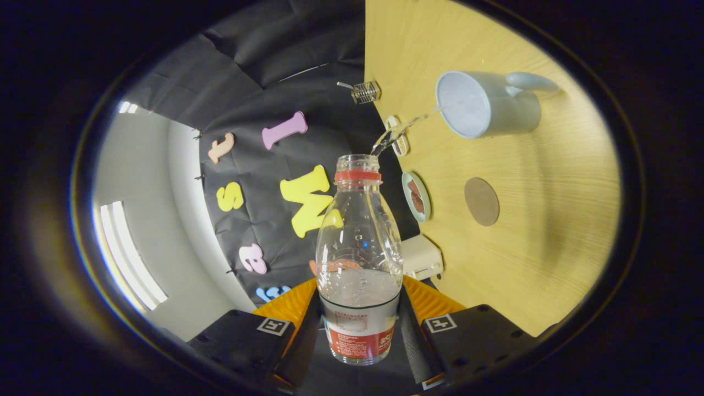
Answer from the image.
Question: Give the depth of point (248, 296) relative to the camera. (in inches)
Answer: about 42.3 inches

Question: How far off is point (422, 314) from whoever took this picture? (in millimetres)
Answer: about 79 millimetres

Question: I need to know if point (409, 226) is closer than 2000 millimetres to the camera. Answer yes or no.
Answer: yes

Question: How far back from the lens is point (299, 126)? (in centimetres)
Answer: about 85.6 centimetres

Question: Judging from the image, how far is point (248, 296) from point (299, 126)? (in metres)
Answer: about 1.462 metres

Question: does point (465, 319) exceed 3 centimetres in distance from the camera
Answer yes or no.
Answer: yes

